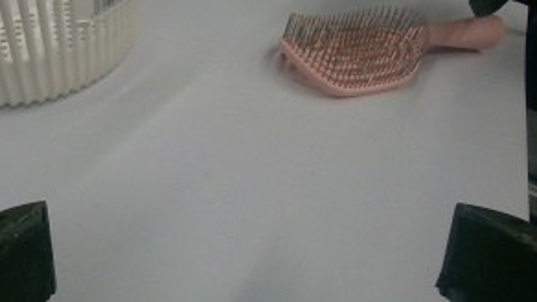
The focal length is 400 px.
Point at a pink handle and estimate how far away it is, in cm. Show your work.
Location: (473, 34)
Edges: (465, 19), (469, 48)
Apparent size = √((469 − 465)² + (48 − 19)²) = 29 px
True size ≈ 2.5 cm
Distance = focal length × true size ÷ apparent size = 400 × 2.5 ÷ 29 = 34.5 cm
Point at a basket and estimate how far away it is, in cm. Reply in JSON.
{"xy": [4, 37], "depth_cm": 19.2}
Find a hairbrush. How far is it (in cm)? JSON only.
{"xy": [355, 50], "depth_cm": 30.8}
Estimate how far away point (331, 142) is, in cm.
25.2
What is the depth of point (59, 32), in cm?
20.3
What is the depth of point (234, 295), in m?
0.174
